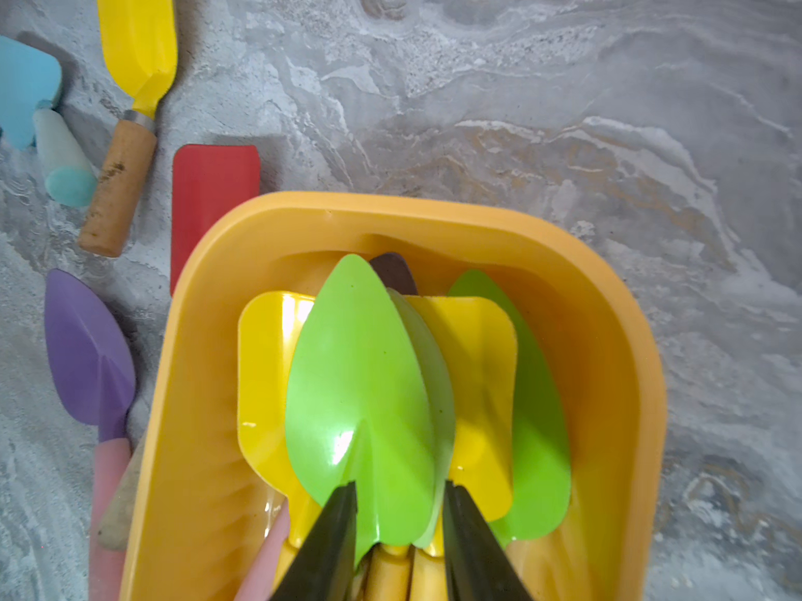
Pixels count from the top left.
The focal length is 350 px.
<question>Can you confirm the jaws are lined up with the orange storage box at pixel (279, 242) to within 1.1 inches? Yes or no?</question>
<answer>No</answer>
<question>Sideways adjustment for the purple shovel at pixel (89, 354)? Round it. Use a full sentence.</question>
<answer>Laterally, the purple shovel at pixel (89, 354) lies away from the gripper tips by 9 inches to the left.</answer>
<question>left or right of the gripper, the yellow shovel at pixel (138, 22)? Use a full sentence.</question>
<answer>Relative to the gripper, the yellow shovel at pixel (138, 22) is on the left.</answer>
<question>For this image, determine the depth of the yellow shovel at pixel (138, 22). Round it. Use a full sentence.</question>
<answer>The image puts the yellow shovel at pixel (138, 22) at a depth of 9 inches.</answer>
<question>Give me the depth of the orange storage box. Round it. Use a full sentence.</question>
<answer>From where the picture was taken, the orange storage box is about 6 inches away.</answer>
